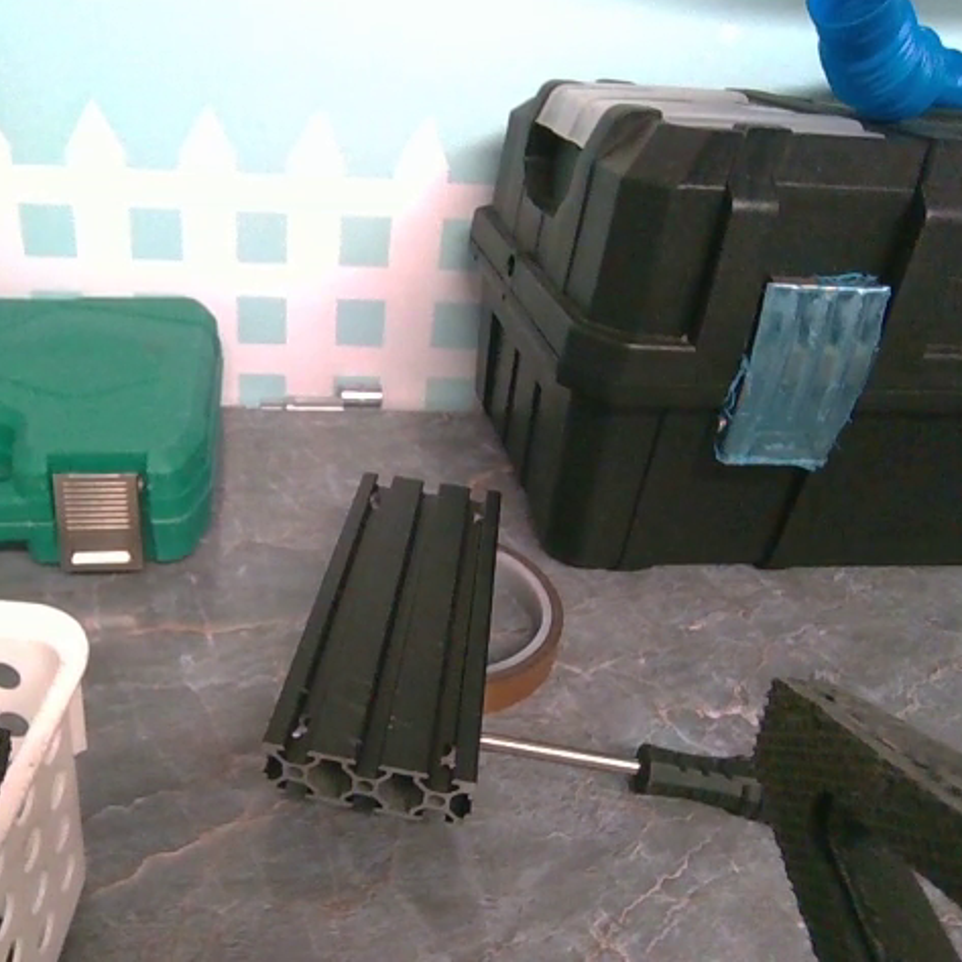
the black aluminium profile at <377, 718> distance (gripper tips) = 5.8 in
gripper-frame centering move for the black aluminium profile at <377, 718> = 0.1 in left, 3.7 in down
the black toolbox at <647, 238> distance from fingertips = 9.7 in
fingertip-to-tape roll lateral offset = 1.8 in right
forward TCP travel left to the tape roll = 6.1 in
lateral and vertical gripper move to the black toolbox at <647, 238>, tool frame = 3.7 in right, 1.1 in up
